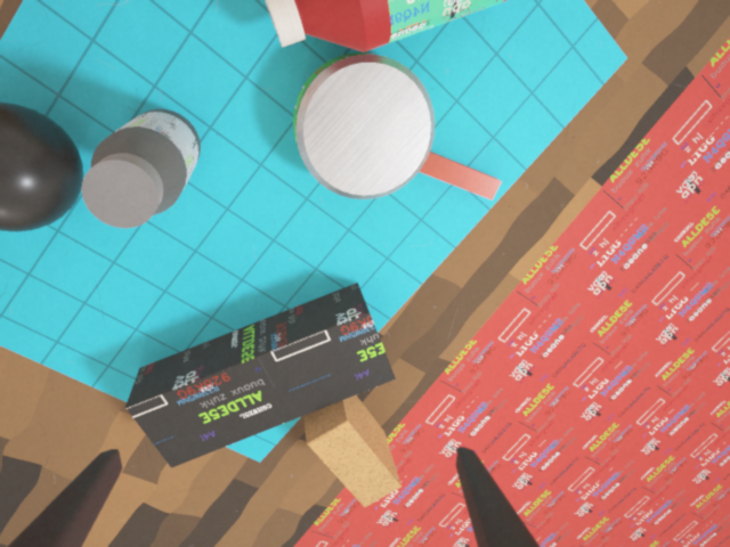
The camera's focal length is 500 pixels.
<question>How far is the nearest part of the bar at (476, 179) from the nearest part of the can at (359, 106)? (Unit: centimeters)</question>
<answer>About 0.4 centimetres</answer>
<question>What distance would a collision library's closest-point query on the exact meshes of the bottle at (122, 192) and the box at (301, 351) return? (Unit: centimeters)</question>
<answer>About 11.9 centimetres</answer>
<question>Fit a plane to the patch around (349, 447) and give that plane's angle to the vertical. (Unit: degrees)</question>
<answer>About 90 degrees</answer>
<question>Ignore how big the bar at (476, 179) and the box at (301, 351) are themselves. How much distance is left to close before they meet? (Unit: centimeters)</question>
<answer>About 9.4 centimetres</answer>
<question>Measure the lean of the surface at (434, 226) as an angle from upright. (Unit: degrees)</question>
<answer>About 90 degrees</answer>
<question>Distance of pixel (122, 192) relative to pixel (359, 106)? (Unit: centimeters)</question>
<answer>About 14.1 centimetres</answer>
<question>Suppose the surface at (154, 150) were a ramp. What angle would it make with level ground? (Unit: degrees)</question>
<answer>About 70 degrees</answer>
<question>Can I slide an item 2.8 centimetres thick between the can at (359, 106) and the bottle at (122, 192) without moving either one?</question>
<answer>Yes</answer>
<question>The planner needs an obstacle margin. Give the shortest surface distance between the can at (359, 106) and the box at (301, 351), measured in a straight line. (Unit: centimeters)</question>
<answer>About 7.4 centimetres</answer>
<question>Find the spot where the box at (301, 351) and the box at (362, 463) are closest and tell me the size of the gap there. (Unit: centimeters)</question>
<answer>About 0.4 centimetres</answer>
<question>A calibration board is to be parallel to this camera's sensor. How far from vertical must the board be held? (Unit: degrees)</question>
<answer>About 62 degrees</answer>
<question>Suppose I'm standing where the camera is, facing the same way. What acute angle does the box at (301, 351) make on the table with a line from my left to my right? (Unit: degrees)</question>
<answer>About 19 degrees</answer>
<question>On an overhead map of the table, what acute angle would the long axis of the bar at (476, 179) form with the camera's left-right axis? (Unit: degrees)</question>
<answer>About 23 degrees</answer>
